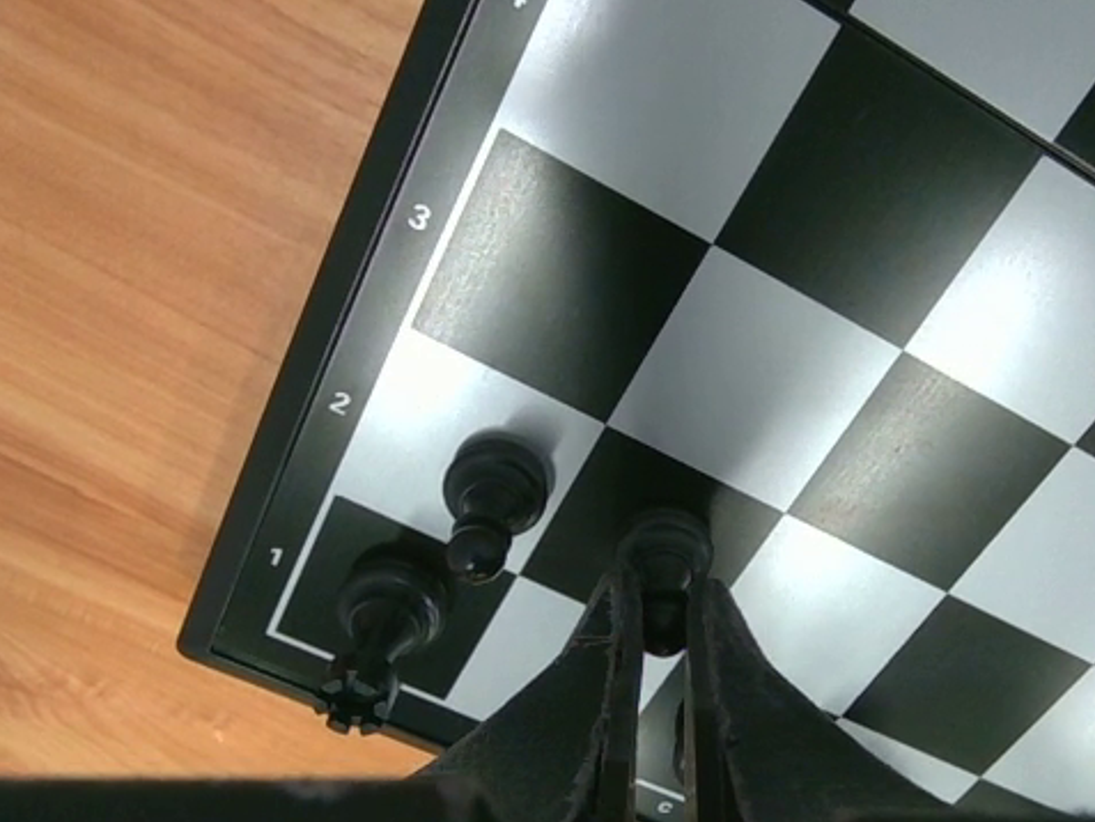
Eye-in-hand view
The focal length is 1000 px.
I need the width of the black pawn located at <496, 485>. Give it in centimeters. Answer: 1.4 centimeters wide.
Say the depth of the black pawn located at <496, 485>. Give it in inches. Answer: That's 5.8 inches.
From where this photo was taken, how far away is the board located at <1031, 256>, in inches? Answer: 5.3 inches.
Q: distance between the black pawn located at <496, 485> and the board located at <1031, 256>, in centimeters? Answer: Around 8.3 centimeters, point to point.
